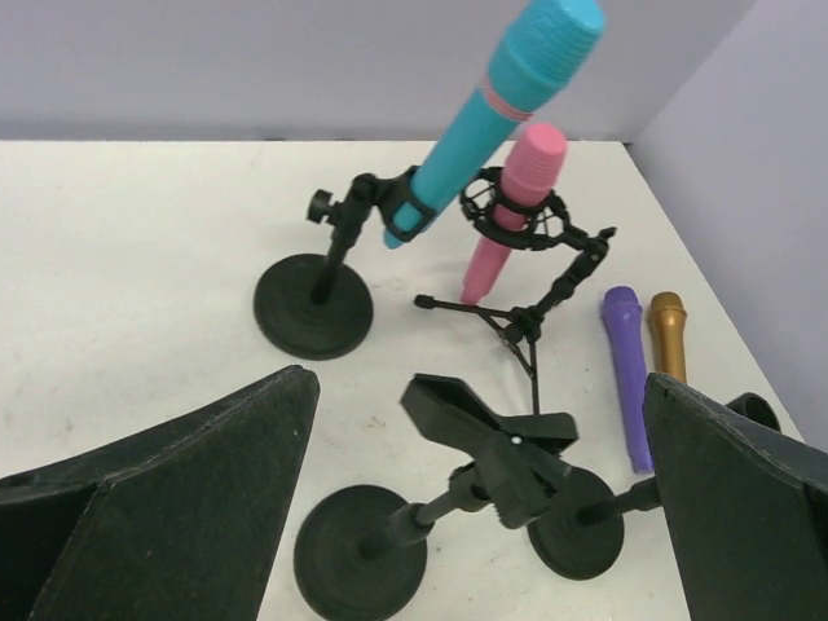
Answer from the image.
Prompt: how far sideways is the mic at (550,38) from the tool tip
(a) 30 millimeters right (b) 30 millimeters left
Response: a

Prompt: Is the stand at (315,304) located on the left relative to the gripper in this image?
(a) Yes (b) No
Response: a

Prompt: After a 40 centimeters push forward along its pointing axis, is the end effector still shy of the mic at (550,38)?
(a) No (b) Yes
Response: a

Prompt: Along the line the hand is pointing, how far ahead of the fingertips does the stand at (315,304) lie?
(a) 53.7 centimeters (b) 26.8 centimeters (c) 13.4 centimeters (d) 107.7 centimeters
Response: b

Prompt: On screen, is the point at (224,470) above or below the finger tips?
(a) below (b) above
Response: a

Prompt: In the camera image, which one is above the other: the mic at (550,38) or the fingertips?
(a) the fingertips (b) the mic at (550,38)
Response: b

